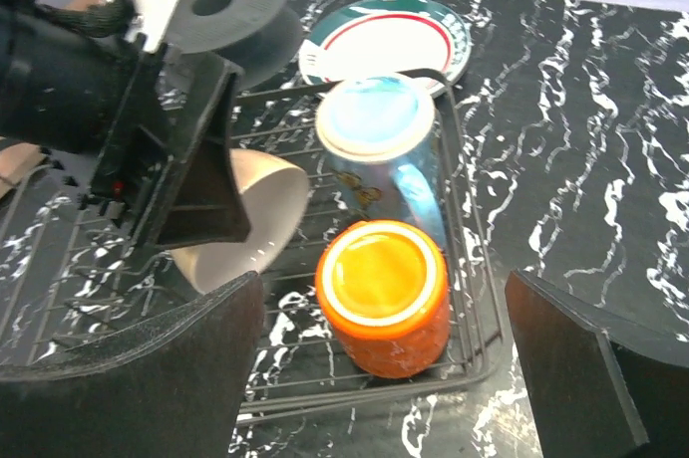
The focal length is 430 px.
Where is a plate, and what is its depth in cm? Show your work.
Location: (392, 34)
Edge pixels: (304, 40), (469, 39)
Span in pixels = √((469 − 304)² + (40 − 39)²) = 165 px
True span ≈ 20.2 cm
Distance from the camera = focal length × true span ÷ span in pixels = 430 × 20.2 ÷ 165 = 52.6 cm
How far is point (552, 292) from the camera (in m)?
0.116
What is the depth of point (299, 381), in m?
0.347
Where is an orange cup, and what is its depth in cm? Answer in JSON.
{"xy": [380, 278], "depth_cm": 26.6}
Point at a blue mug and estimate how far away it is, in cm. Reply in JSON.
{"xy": [374, 123], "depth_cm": 29.2}
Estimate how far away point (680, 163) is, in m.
0.410
